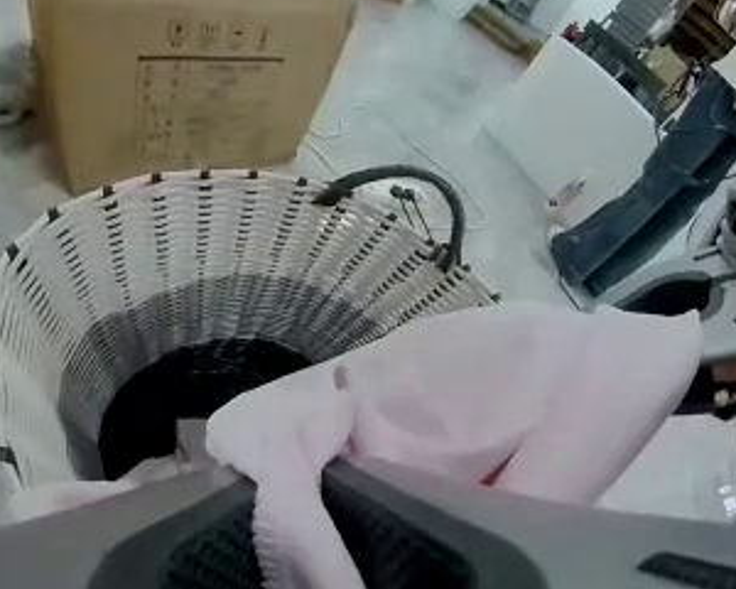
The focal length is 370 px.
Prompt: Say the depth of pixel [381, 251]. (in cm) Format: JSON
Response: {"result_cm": 35.5}

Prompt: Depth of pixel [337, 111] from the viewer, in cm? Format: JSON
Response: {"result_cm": 119.7}

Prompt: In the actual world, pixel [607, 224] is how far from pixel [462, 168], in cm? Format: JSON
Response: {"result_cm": 56.2}

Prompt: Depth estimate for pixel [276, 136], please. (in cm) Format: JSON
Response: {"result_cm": 78.8}

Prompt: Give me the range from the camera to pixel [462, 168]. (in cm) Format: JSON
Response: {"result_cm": 139.8}

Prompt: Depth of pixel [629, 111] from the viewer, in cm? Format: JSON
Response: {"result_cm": 132.9}

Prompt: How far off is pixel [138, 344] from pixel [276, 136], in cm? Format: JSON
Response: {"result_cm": 61.1}

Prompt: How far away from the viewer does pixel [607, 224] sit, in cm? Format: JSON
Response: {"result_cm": 118.1}

